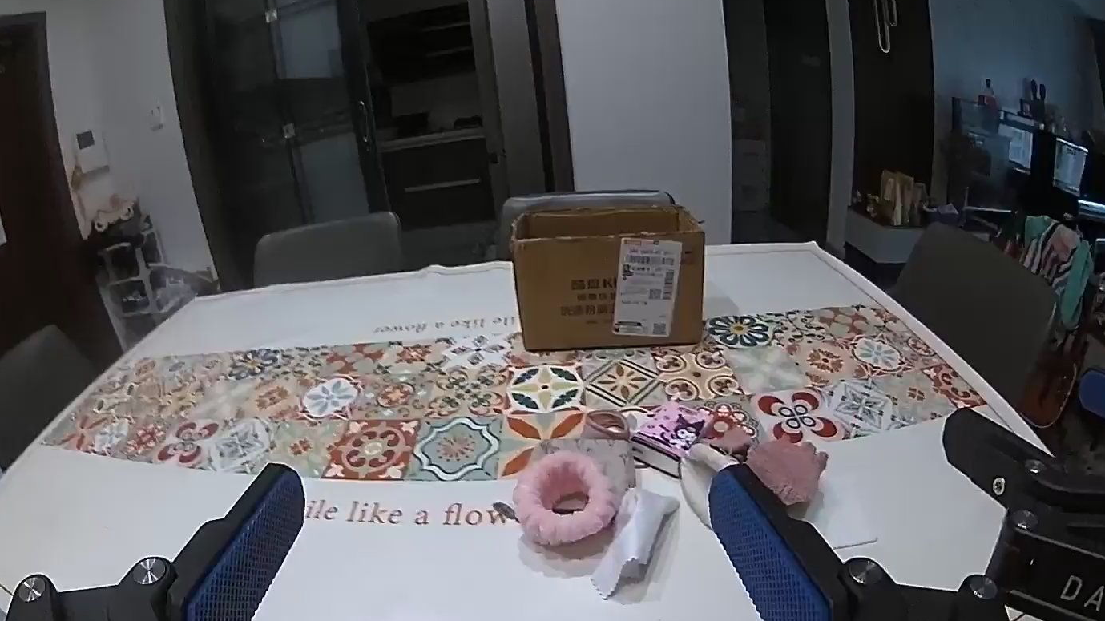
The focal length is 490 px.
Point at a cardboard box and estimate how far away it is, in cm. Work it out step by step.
Position in the image: (572, 284)
Edges: (515, 282), (702, 273)
Size in the image = sqrt((702 - 515)^2 + (282 - 273)^2) = 187 px
Physical size ≈ 22.6 cm
Depth = focal length * physical size / size in the image = 490 * 22.6 / 187 = 59.2 cm
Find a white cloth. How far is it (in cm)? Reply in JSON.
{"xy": [643, 511], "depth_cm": 33.4}
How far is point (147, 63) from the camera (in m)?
1.461
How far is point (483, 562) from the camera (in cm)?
35.7
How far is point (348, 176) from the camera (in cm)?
181.4
